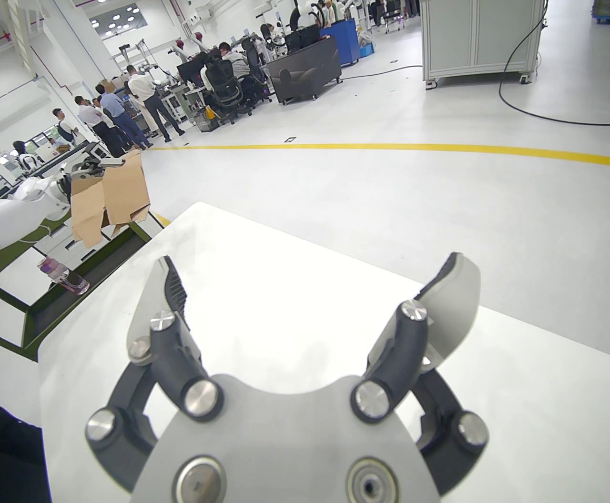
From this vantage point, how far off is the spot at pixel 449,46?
1876 mm
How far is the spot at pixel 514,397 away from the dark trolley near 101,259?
1523 mm
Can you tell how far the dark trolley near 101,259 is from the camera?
1101 mm
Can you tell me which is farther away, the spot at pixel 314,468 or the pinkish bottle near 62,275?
The pinkish bottle near 62,275
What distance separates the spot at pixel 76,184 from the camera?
468 mm
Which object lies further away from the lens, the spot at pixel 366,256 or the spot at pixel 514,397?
The spot at pixel 366,256
